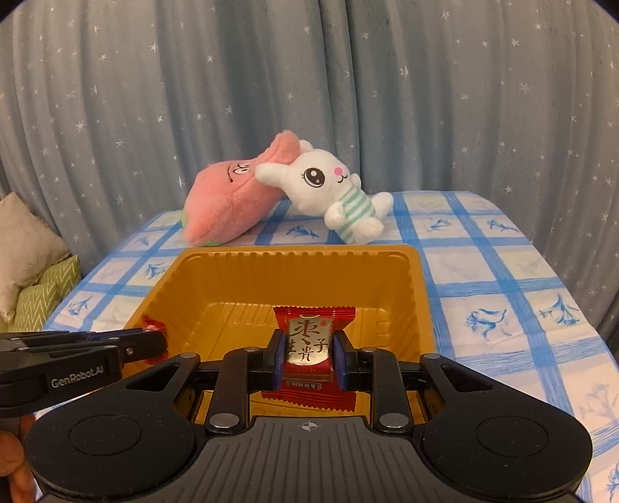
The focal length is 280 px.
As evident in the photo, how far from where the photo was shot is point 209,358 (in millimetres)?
276

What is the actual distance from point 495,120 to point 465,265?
1.410ft

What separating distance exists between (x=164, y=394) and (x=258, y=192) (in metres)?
0.39

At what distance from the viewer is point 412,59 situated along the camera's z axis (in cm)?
43.0

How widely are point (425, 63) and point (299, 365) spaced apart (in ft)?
2.09

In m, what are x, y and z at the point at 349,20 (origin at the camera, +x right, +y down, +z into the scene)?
(0.084, -0.512, 0.430)

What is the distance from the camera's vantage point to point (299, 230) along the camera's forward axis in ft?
1.60

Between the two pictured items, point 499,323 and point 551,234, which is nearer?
point 499,323

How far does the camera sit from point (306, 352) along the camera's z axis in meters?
0.12

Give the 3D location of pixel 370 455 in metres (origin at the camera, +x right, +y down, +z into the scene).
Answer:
(0.012, 0.036, 0.046)

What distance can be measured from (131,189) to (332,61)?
639 mm

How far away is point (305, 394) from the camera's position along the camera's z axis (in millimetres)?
127

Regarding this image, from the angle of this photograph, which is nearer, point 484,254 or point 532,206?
point 484,254

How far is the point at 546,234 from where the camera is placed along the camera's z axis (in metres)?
0.66

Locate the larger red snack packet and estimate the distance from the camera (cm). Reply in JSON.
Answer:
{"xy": [310, 345], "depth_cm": 12.6}

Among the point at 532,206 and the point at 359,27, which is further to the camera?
the point at 532,206

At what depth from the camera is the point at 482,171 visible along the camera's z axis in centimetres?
57.6

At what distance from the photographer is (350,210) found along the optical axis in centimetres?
38.1

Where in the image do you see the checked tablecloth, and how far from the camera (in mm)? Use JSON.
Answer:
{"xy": [503, 271], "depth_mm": 322}
